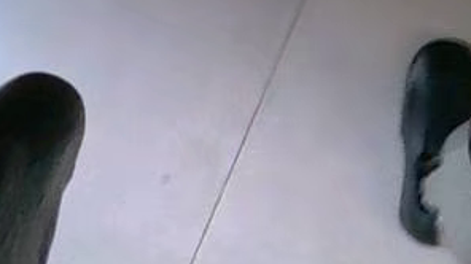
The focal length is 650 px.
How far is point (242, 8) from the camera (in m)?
0.635
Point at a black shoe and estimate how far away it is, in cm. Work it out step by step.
Location: (433, 128)
Opposite edges: (406, 231), (454, 40)
Span in the image = sqrt((454 - 406)**2 + (231 - 40)**2) = 197 px
Physical span ~ 18.6 cm
Depth = focal length * physical span / span in the image = 650 * 18.6 / 197 = 61.4 cm
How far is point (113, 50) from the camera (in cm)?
65.9
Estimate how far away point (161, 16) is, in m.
0.648
